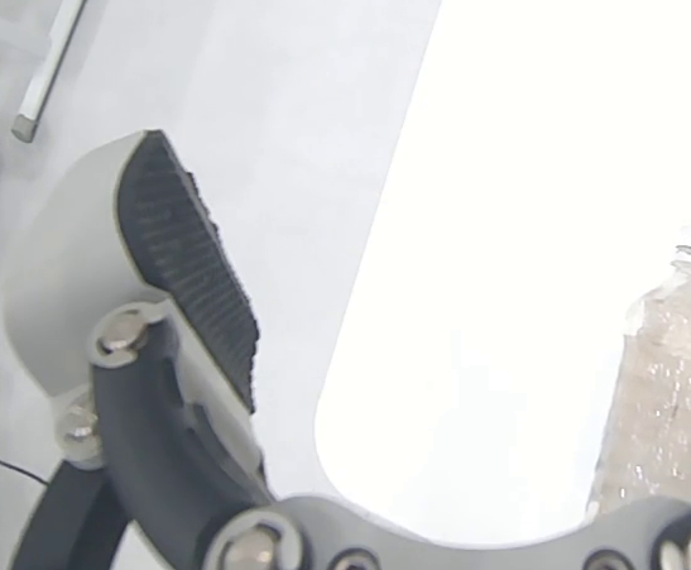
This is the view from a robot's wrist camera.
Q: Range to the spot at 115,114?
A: Somewhere near 155.2 centimeters.
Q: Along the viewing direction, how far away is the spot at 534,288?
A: Somewhere near 37.7 centimeters.
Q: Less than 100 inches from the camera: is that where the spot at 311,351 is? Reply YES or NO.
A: YES
